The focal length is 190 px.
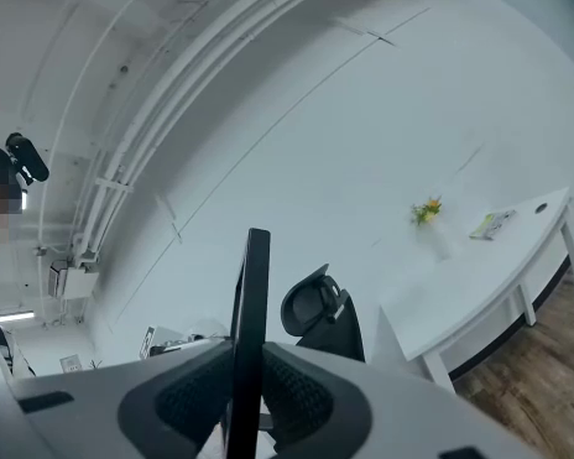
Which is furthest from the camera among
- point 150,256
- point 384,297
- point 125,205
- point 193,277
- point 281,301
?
point 125,205

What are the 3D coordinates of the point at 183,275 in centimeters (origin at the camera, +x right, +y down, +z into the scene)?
(-97.1, 43.1, 155.2)

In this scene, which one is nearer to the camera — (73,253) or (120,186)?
(120,186)

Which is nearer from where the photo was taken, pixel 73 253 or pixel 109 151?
pixel 109 151

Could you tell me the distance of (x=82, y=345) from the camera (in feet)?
6.815

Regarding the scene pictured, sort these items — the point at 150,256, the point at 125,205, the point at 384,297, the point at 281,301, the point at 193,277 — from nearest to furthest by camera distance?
1. the point at 384,297
2. the point at 281,301
3. the point at 193,277
4. the point at 150,256
5. the point at 125,205

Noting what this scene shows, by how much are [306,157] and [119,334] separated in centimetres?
355.9

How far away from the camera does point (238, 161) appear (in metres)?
1.454

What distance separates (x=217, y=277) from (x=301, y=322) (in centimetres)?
99.7

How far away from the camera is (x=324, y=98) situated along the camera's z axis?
1274 millimetres

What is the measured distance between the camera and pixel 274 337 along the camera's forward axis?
122.1 cm

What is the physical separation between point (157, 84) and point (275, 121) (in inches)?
37.17

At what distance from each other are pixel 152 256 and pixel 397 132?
245.2 centimetres

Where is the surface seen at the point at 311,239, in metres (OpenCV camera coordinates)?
(0.157, 0.063, 1.225)

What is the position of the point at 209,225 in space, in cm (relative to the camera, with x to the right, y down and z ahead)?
(-65.2, -4.0, 149.5)

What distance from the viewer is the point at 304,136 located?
1300mm

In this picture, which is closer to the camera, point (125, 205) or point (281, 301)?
point (281, 301)

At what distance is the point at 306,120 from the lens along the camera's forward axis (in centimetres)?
130.4

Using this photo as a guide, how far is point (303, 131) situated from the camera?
4.282 ft

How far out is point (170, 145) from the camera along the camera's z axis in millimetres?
1749

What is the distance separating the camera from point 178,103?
1.228m

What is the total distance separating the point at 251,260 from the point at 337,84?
1634 millimetres

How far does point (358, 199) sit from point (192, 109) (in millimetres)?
1889
